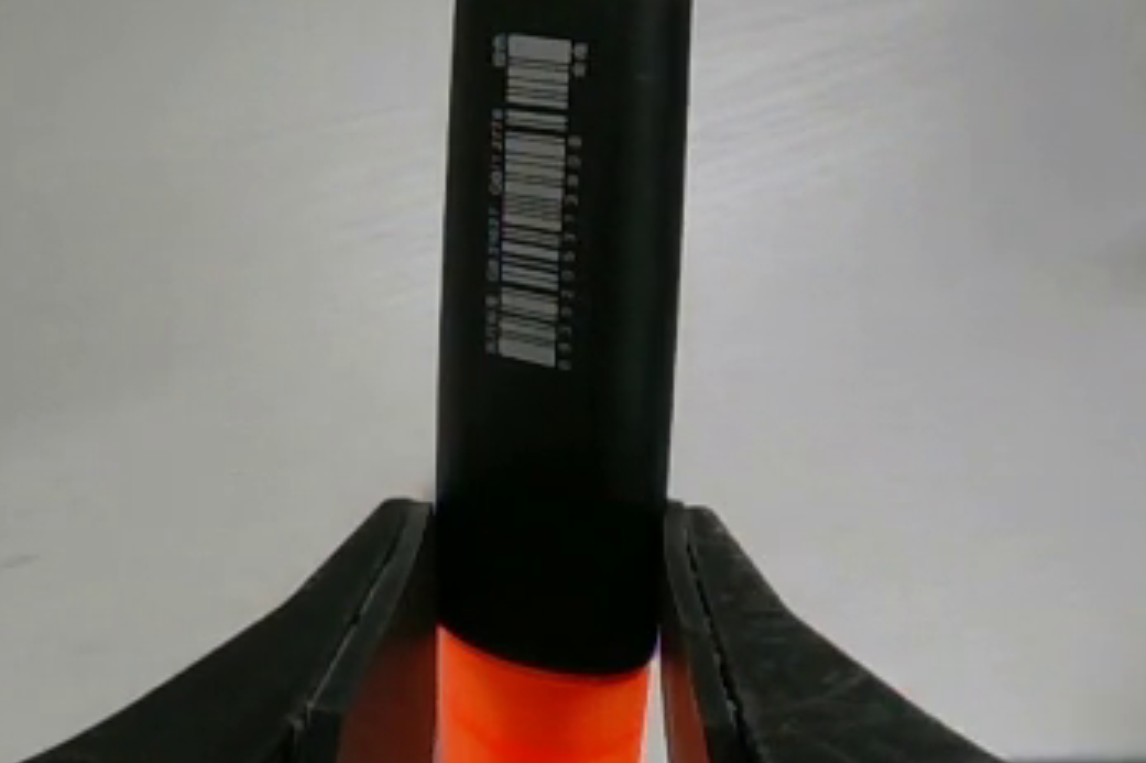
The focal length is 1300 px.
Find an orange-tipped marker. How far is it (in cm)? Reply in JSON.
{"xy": [563, 279], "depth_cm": 12.0}
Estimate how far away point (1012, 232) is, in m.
0.376
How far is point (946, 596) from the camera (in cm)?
36.1
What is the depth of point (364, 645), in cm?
9.8
